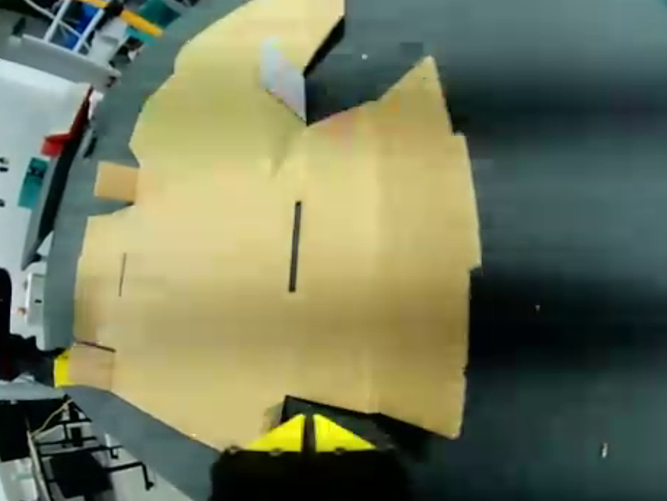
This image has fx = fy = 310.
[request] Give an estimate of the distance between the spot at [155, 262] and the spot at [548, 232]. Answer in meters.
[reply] 0.240 meters
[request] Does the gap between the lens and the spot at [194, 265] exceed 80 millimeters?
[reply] yes
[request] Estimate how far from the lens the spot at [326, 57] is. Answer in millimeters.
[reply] 171 millimeters
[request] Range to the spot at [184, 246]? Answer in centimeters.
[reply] 18.7 centimeters
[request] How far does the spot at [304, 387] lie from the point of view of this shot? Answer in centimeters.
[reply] 12.2 centimeters
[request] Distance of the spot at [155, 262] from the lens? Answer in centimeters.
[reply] 20.2 centimeters
